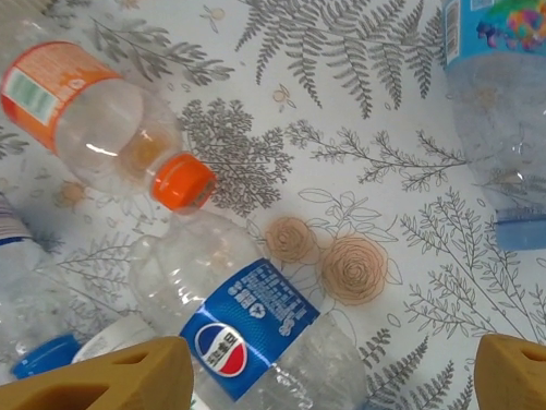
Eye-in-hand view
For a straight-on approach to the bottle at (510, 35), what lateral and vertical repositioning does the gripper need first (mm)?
86 mm to the right, then 53 mm up.
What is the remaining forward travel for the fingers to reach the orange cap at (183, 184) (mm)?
131 mm.
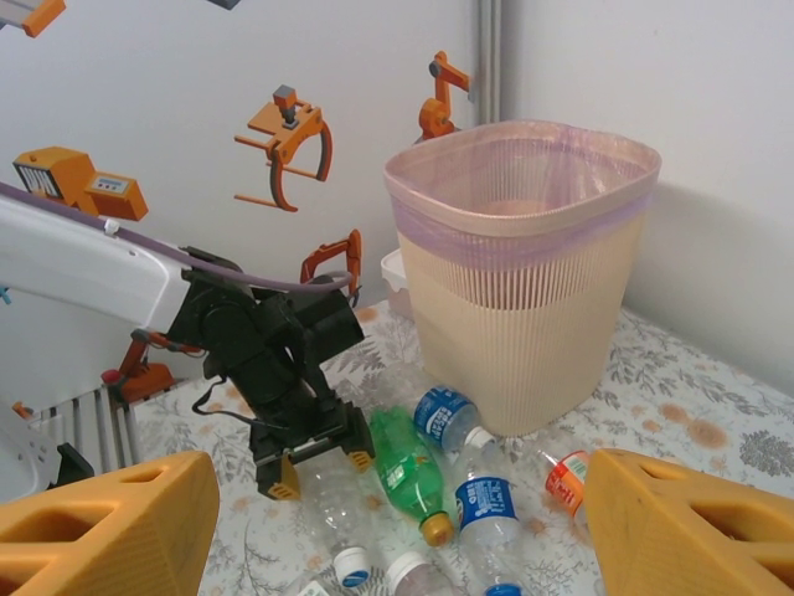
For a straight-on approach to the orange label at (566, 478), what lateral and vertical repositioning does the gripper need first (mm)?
162 mm to the right, then 295 mm down.
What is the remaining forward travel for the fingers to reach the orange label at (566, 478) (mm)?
277 mm.
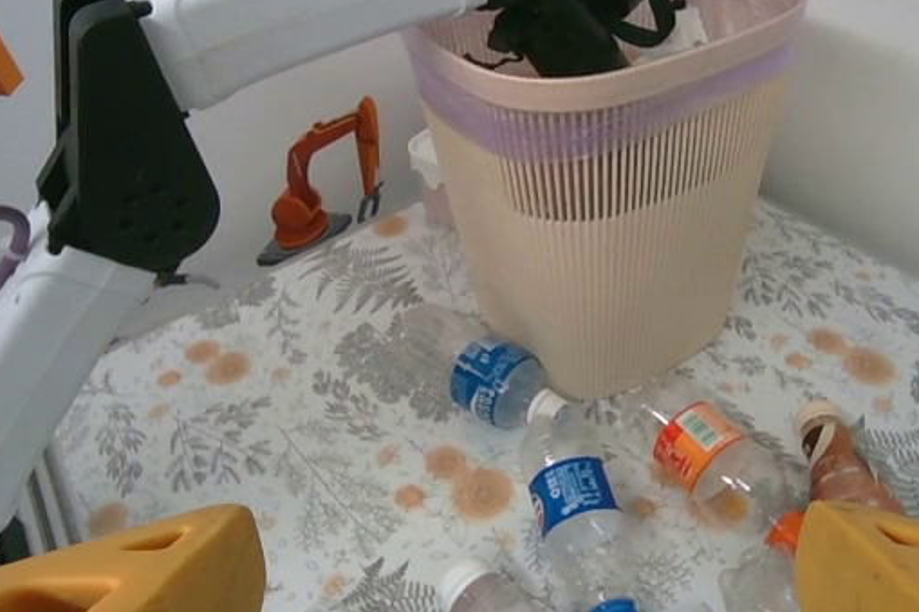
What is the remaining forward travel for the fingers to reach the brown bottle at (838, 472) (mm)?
299 mm.
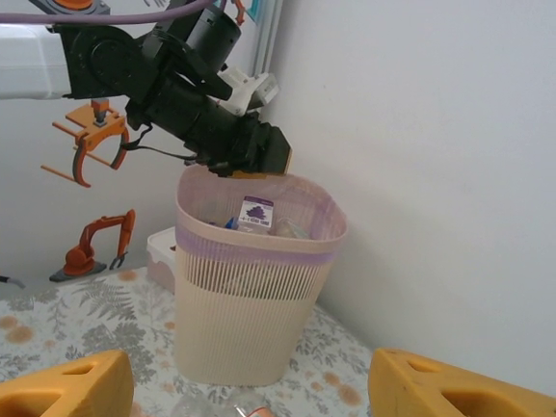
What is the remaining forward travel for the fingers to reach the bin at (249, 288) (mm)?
355 mm.
